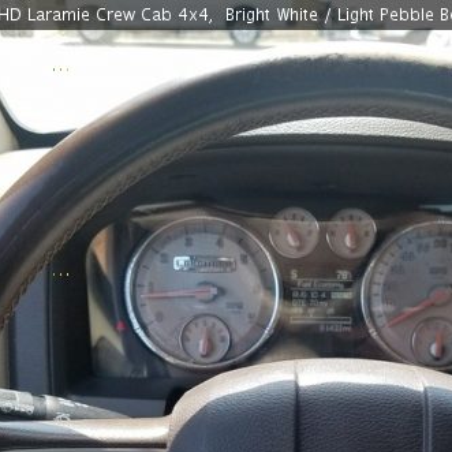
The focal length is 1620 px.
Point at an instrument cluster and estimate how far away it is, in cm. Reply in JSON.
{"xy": [297, 287], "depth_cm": 102.9}
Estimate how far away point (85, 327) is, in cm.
99.6
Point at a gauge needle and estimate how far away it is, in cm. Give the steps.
Position in the image: (186, 294)
Edge pixels: (141, 297), (219, 291)
Size in pixels = √((219 − 141)² + (297 − 291)²) = 78 px
Real size ≈ 4.9 cm
Distance from the camera = focal length × real size ÷ size in pixels = 1620 × 4.9 ÷ 78 = 101.8 cm
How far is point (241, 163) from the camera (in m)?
0.965
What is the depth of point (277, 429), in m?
0.706
